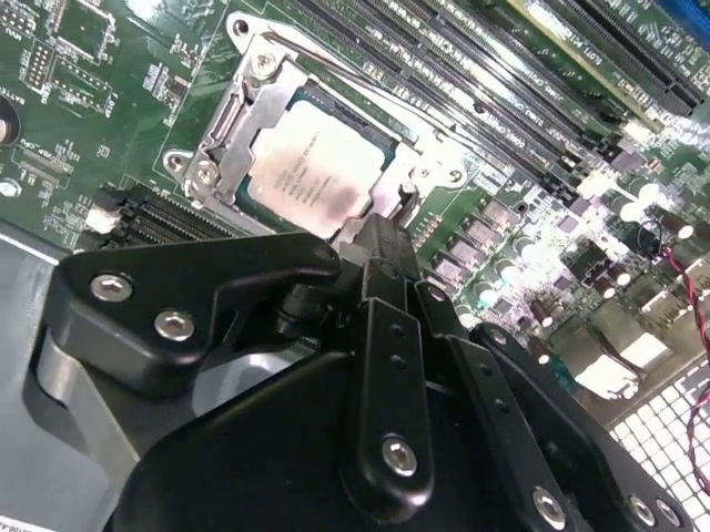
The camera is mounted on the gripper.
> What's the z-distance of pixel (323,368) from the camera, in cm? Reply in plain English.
Pixel (323,368) lies at roughly 8.2 centimetres from the camera.
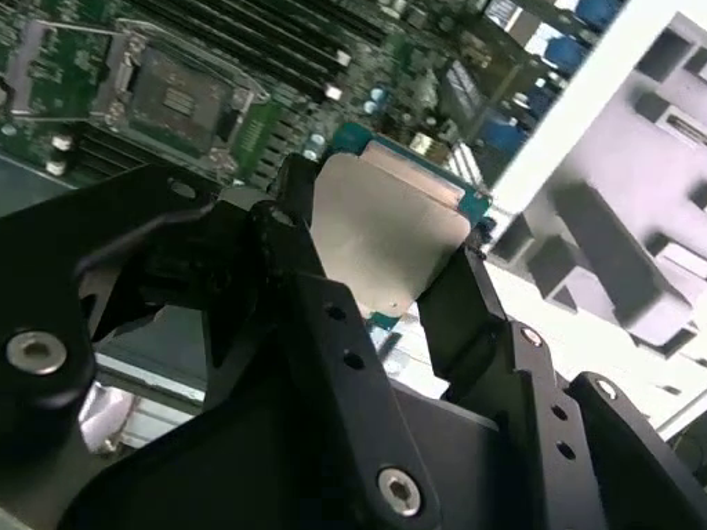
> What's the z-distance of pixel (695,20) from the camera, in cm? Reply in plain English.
Pixel (695,20) lies at roughly 33.6 centimetres from the camera.
